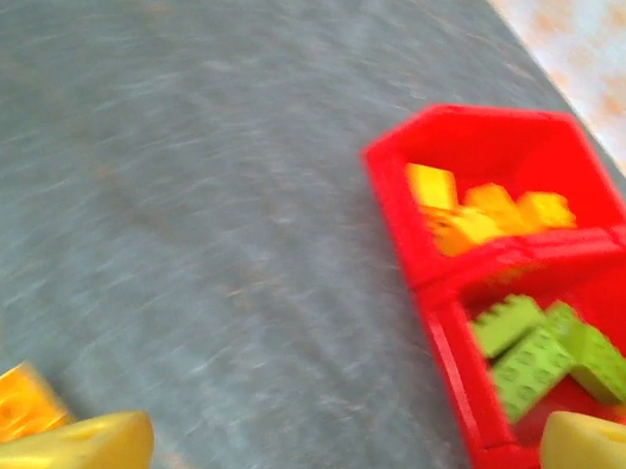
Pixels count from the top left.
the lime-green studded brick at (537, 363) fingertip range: 24.9 centimetres.
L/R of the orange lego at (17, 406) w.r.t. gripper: Left.
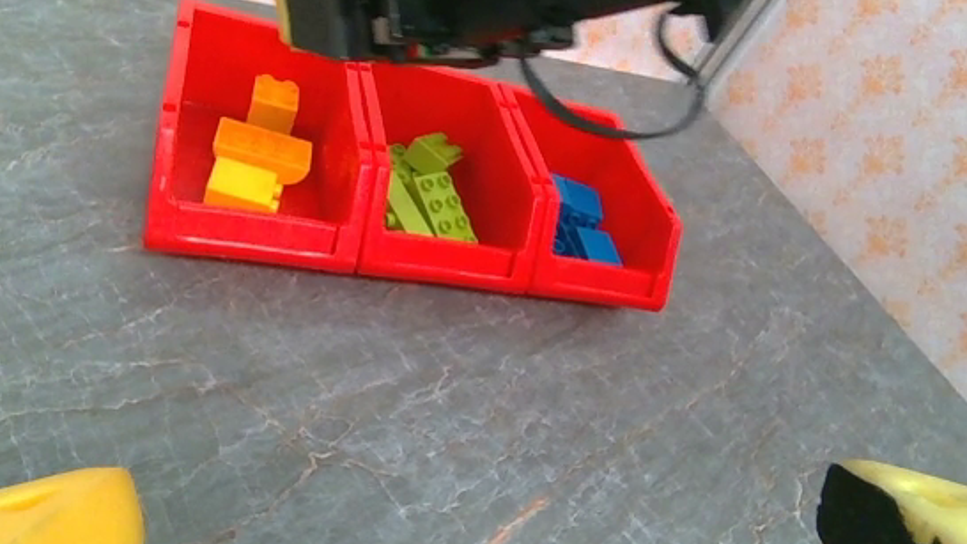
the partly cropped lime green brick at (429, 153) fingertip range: 43.3 centimetres.
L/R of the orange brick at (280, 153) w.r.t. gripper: Left.
